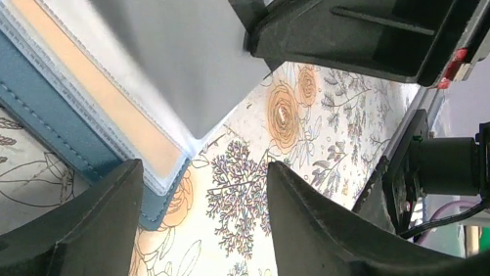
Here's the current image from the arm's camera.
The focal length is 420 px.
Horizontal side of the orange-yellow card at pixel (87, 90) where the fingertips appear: right
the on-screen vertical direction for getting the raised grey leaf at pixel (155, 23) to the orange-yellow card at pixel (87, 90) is down
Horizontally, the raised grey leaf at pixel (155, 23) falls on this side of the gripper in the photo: left
